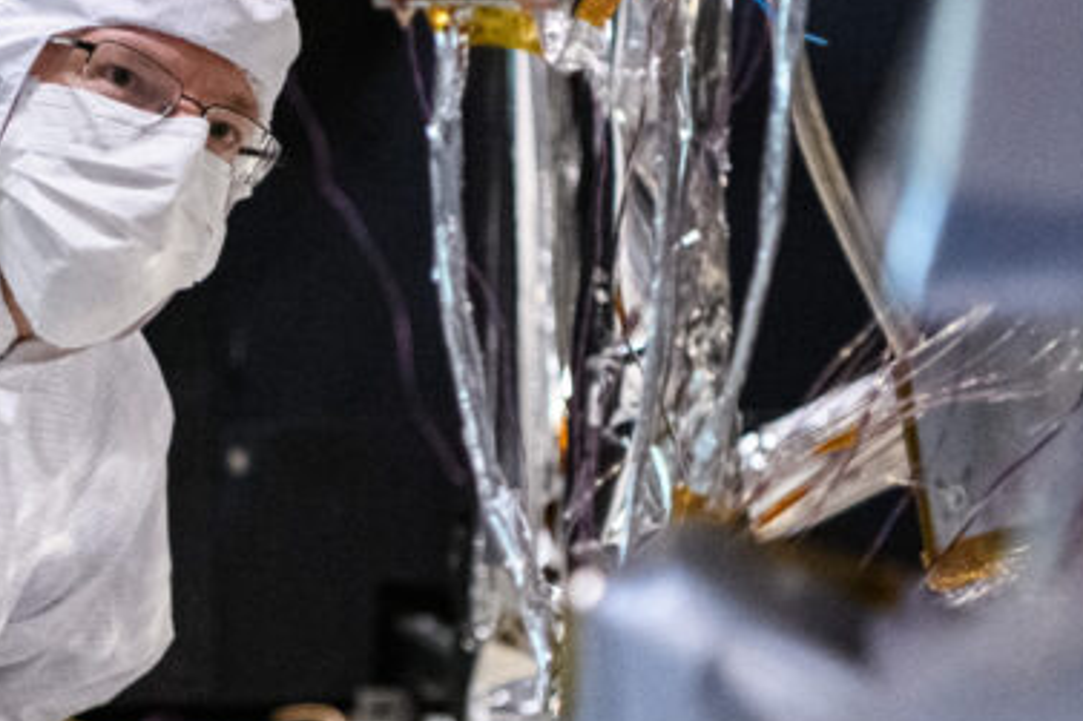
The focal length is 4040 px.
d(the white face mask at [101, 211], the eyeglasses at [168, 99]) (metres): 0.09
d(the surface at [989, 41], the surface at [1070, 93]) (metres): 0.04
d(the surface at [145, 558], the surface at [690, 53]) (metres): 0.50
